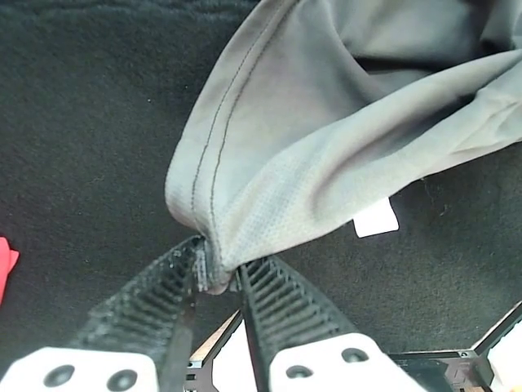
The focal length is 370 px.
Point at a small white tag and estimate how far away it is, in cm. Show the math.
Position in the image: (378, 220)
Endpoints: (355, 226), (394, 213)
Size in pixels = sqrt((394 - 355)^2 + (226 - 213)^2) = 41 px
Real size ≈ 2.5 cm
Distance = focal length * real size / size in pixels = 370 * 2.5 / 41 = 22.6 cm
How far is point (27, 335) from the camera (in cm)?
26.4
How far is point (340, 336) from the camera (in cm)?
8.4
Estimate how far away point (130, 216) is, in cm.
23.8
